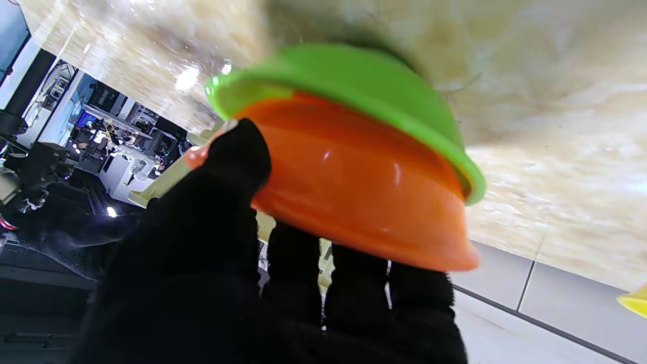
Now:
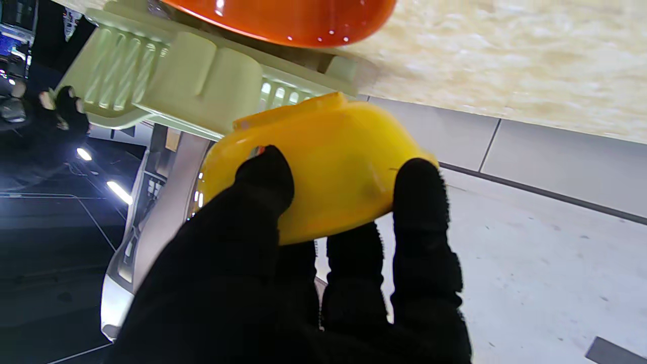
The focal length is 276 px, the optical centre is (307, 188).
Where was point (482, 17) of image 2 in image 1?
[514, 198]
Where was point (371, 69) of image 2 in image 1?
hidden
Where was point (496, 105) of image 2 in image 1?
[528, 250]
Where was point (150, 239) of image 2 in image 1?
hidden
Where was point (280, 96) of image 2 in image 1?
hidden
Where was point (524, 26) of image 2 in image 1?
[551, 210]
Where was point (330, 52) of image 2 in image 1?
hidden
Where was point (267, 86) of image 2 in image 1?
hidden
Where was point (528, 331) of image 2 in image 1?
out of view
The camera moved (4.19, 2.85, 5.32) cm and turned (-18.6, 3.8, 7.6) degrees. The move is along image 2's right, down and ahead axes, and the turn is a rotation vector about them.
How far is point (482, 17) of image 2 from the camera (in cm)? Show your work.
Same point in image 1: (514, 198)
Lens distortion: small
Without the rotation = (514, 198) rotated by (18.6, -3.8, -7.6) degrees = (491, 81)
Disparity in y = 81 - 17 = 64 px
Pixels from centre = 81 - 188 = -107 px
Depth = (focal length × move down - pixels from centre × move ahead) / disparity = (276 × 2.85 - (-107) × 5.32) / 64 = (786.6 - (-569.24)) / 64 = 1355.84 / 64 = 21.2 cm
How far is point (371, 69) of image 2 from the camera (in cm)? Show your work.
Same point in image 1: hidden, so can't triangulate
Depth by eye ≈ 40.9 cm
